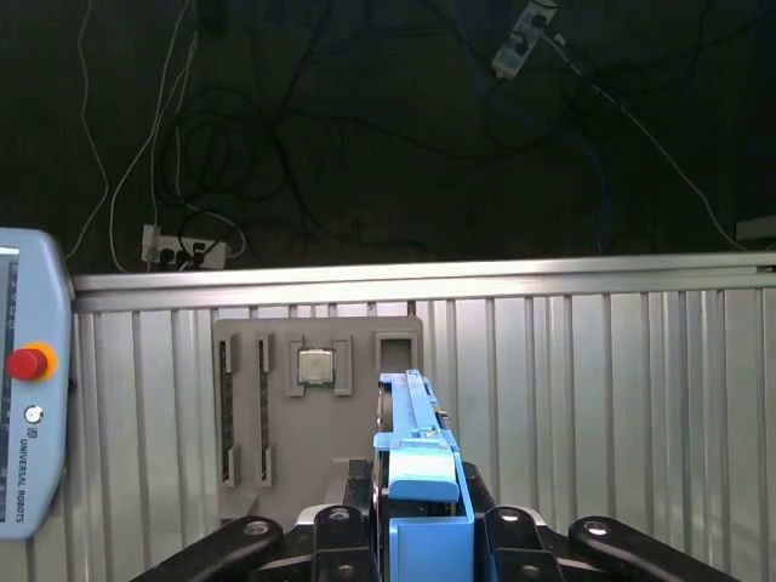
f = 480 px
Sliding the grey fixture plate at (273, 461) over to the processor chip would move it in the image in this vertical direction: up.
Horizontal move in the image needed to bring the grey fixture plate at (273, 461) to the teach pendant: left.
The grey fixture plate at (273, 461) lies, in relation to the disk, on the left side of it in the image.
For the processor chip to get to the teach pendant, it must be dragged across the image to the left.
